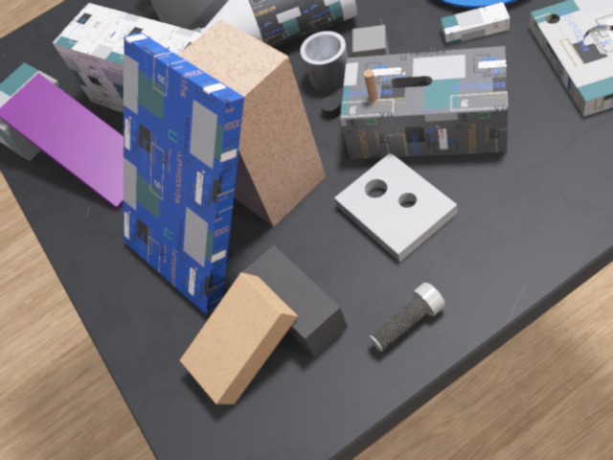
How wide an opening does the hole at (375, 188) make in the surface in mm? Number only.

21

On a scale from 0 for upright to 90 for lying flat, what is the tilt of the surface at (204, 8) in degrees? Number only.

0

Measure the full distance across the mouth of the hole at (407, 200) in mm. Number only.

17

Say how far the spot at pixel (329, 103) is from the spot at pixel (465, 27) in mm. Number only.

157

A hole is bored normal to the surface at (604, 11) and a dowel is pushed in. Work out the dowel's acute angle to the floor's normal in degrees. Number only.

0

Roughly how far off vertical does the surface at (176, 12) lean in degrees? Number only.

0

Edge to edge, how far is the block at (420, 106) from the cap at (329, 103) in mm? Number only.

13

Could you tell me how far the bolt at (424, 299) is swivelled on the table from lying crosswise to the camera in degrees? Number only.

38

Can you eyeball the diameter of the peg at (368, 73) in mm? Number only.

9

